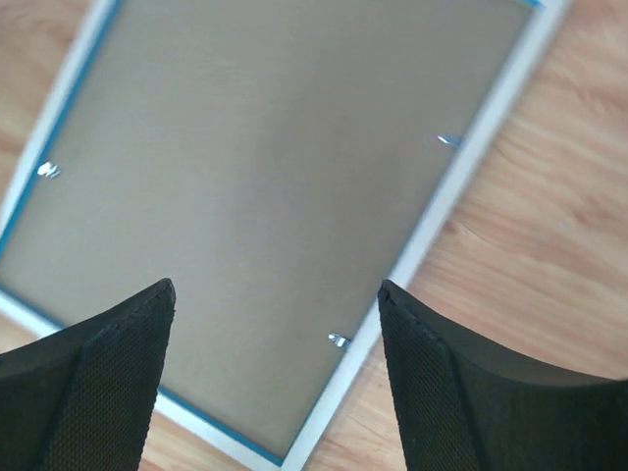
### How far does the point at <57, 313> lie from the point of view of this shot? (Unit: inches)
around 15 in

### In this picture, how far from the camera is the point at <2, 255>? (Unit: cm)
around 37 cm

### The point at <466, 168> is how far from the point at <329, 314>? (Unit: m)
around 0.16 m

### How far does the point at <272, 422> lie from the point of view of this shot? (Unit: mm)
around 355 mm

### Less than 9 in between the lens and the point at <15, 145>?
nope

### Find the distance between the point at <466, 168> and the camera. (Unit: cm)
around 33 cm

